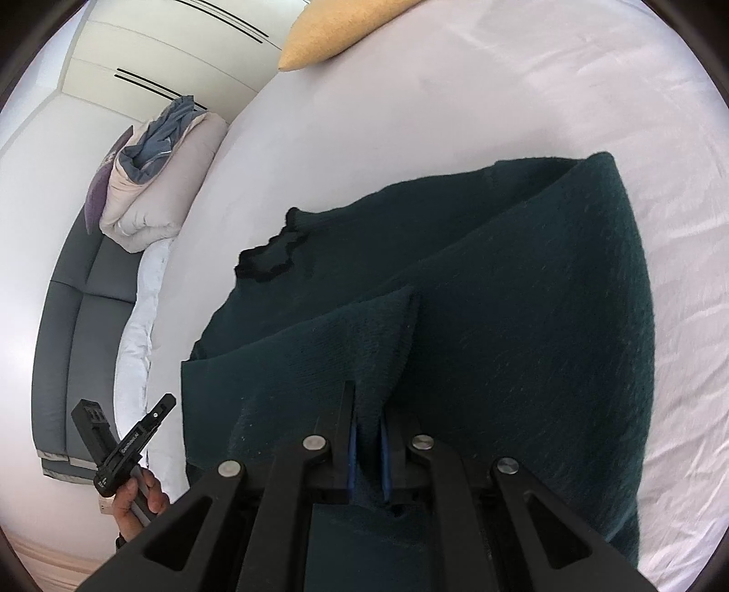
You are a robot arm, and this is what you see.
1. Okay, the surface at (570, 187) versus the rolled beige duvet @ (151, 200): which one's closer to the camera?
The surface at (570, 187)
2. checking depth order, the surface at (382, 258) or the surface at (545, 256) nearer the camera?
The surface at (545, 256)
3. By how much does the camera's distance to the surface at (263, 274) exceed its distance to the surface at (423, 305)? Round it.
12cm
